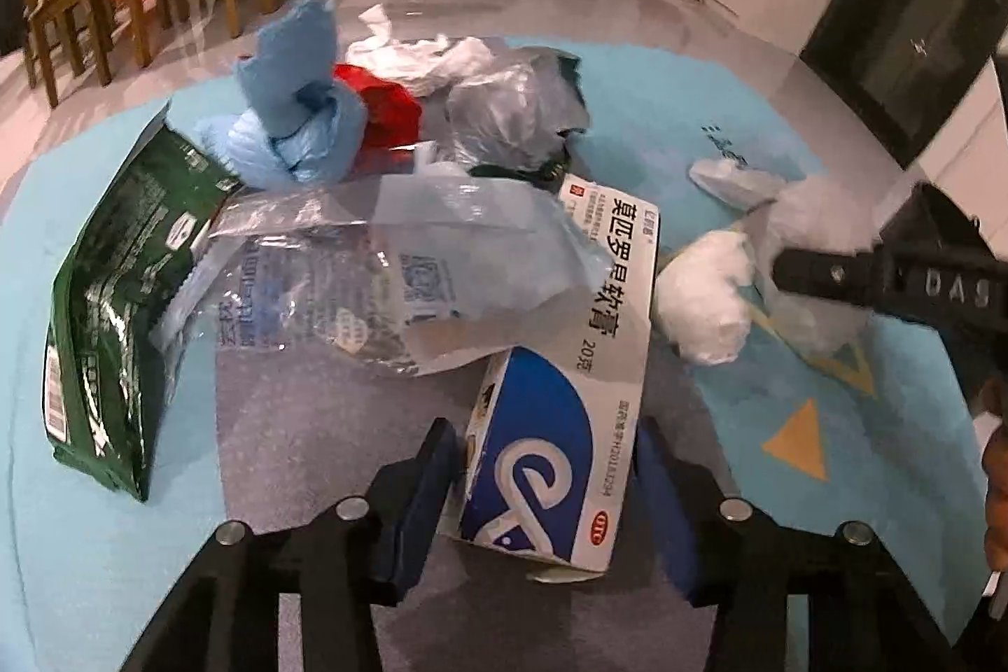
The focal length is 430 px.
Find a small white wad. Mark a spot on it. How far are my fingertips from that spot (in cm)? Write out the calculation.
Where the fingertips would meet: pixel (543, 432), depth: about 13.1 cm
Small white wad: pixel (707, 304), depth: about 13.4 cm
Forward = object depth - fingertip depth = 13.4 - 13.1 = 0.3 cm
Right of the fingertips: about 5.3 cm
Down from the fingertips: about -4.0 cm
Distance = sqrt(forward^2 + right^2 + down^2) = sqrt(0.3^2 + 5.3^2 + (-4.0)^2) = 6.6 cm
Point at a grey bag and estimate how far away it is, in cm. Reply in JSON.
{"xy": [504, 108], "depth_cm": 15.6}
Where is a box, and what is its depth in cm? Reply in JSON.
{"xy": [553, 430], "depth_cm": 11.0}
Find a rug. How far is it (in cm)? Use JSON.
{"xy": [770, 402], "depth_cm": 15.6}
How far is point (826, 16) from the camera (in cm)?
143.4
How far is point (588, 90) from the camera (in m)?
0.240
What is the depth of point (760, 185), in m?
0.186
